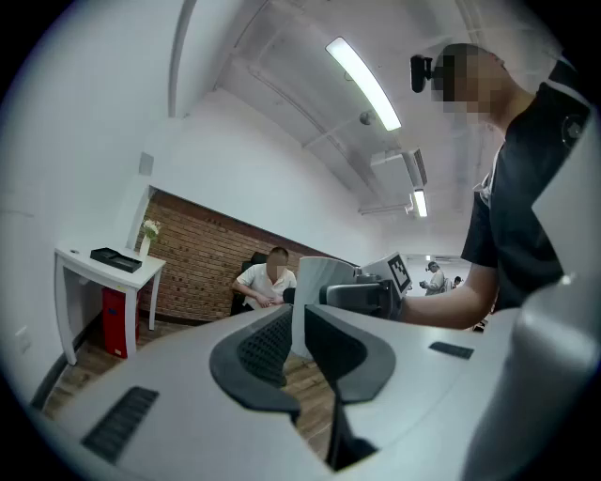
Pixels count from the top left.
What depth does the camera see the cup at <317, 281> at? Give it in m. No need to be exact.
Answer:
I'd say 0.16 m.
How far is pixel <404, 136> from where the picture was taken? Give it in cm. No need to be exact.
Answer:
158 cm, roughly.
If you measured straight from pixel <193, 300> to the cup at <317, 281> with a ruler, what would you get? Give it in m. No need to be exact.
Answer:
Close to 1.83 m.
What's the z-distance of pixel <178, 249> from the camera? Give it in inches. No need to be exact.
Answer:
It's roughly 49 in from the lens.
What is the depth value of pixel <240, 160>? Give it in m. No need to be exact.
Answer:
About 1.53 m.
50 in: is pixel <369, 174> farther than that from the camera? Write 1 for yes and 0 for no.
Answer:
1
